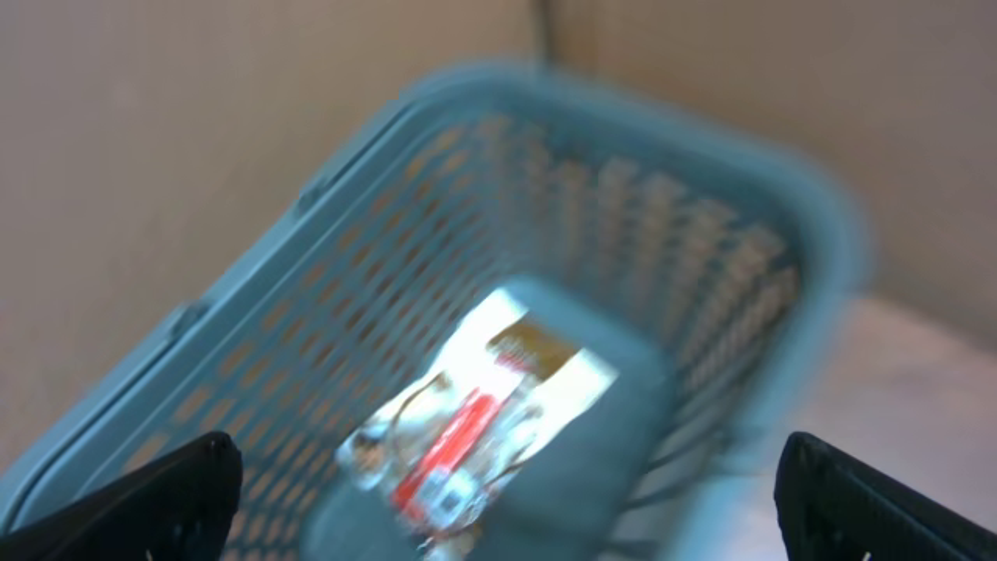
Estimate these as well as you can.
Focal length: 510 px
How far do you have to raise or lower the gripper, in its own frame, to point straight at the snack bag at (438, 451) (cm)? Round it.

You'd move 26 centimeters down.

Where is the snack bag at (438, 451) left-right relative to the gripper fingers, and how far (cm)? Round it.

Should be 5 centimeters left.

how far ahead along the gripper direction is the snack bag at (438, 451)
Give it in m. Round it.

Around 0.27 meters to go.

